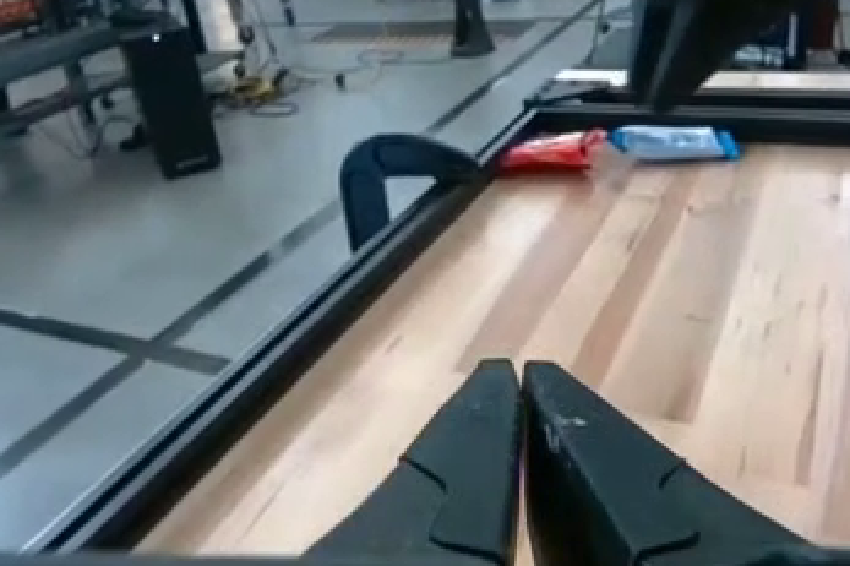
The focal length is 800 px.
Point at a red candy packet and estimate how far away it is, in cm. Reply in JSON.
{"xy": [557, 150], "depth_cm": 58.3}
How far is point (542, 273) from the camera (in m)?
0.46
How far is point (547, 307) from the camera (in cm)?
42.5
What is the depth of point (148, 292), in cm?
241.3
